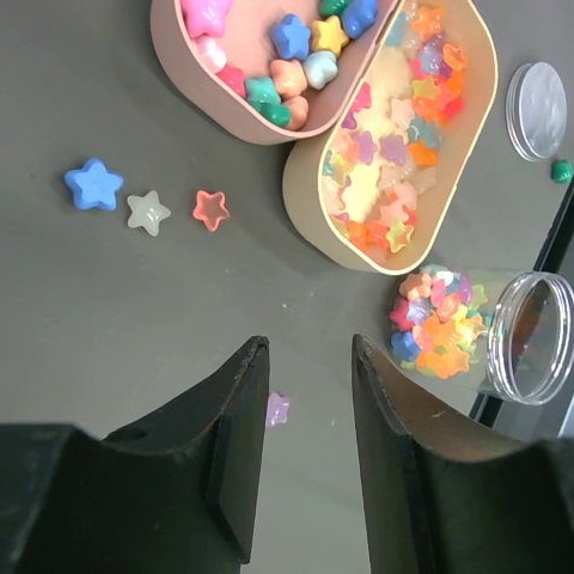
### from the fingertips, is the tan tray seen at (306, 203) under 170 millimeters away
yes

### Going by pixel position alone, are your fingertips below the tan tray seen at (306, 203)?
yes

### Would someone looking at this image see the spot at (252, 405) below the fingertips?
yes

